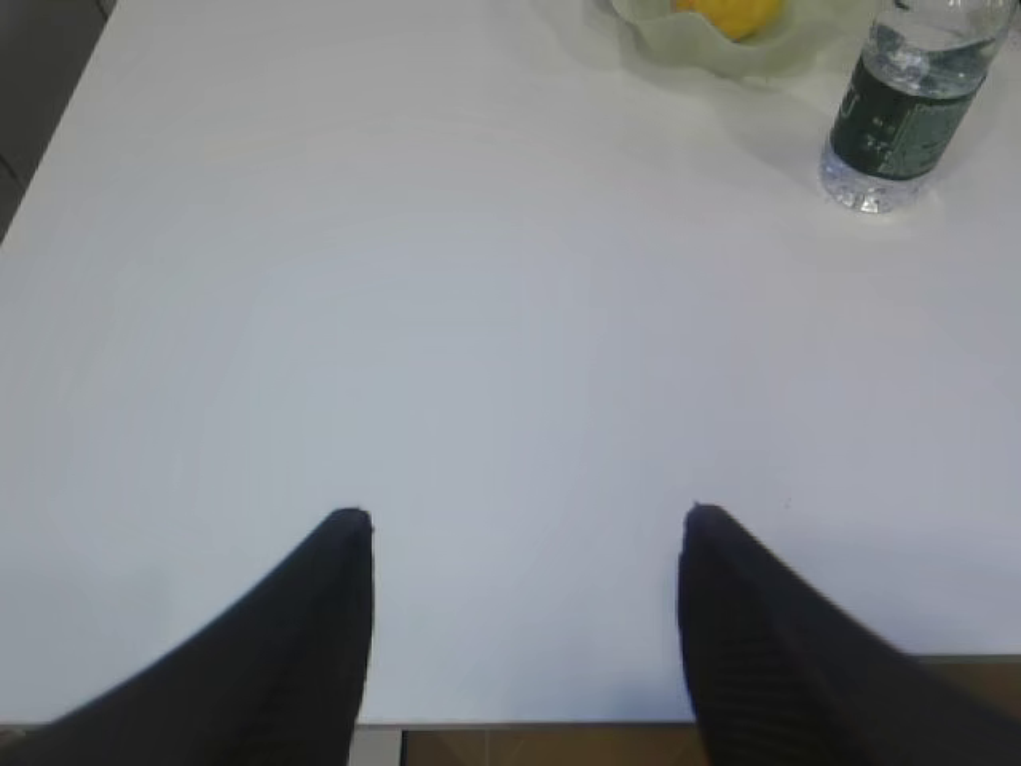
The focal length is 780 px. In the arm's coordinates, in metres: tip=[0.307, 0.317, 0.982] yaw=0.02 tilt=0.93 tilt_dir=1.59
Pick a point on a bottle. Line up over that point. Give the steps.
Bottle: pixel (930, 48)
Where the gripper would land: (514, 737)
Error right in the picture ≈ 0.181 m
Error up in the picture ≈ 0.268 m
Picture right, in the arm's axes = (cos(yaw), sin(yaw)) = (cos(0.02), sin(0.02)) = (1.000, 0.020)
Picture up, in the arm's axes = (-sin(yaw), cos(yaw)) = (-0.020, 1.000)
Move = error right × picture right + error up × picture up = 0.181 × (1.000, 0.020) + 0.268 × (-0.020, 1.000) = (0.176, 0.272) m
Goal = tip + move = (0.307, 0.317) + (0.176, 0.272) = (0.483, 0.589) m
Length of the move = √(0.176² + 0.272²) = 0.324 m
Lined up before the move (within 0.02 m)? 0.324 ≥ 0.02, so no
